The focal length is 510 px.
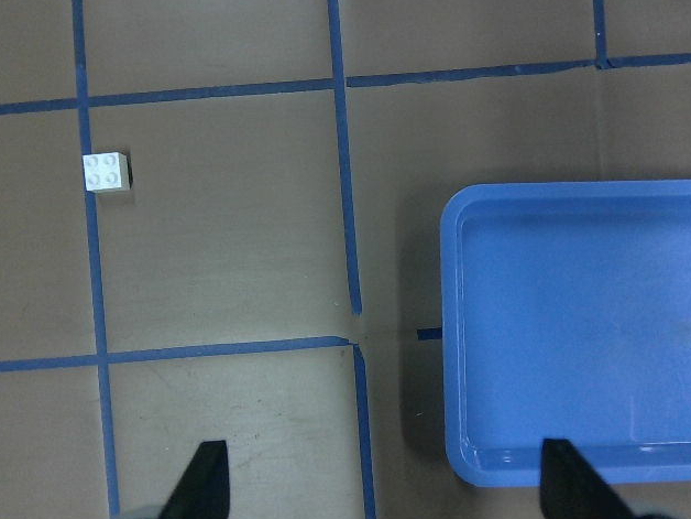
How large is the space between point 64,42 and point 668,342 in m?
0.624

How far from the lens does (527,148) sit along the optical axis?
0.463 meters

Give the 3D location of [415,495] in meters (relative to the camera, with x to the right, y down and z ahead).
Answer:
(0.065, 0.221, 0.476)

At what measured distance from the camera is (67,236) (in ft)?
1.575

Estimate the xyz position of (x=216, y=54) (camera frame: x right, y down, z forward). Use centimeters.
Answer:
(-12.0, -19.0, 47.2)

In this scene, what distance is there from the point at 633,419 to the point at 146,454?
453 millimetres

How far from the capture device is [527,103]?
1.518ft

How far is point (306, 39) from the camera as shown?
0.469 metres

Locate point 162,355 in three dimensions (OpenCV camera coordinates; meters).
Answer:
(-0.172, 0.090, 0.478)

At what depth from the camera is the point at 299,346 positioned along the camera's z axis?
0.474m

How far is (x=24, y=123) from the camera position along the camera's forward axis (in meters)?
0.479

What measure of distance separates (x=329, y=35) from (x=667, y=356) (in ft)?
1.402

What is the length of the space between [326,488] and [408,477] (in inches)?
3.07

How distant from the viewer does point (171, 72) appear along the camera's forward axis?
474 millimetres

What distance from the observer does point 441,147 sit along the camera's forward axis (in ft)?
1.531

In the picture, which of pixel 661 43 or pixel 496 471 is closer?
pixel 496 471

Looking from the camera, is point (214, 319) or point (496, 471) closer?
point (496, 471)

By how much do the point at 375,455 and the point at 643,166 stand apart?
1.183 feet

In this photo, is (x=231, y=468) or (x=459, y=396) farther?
(x=231, y=468)

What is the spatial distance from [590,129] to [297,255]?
0.954 feet

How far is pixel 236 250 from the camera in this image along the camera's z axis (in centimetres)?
47.6
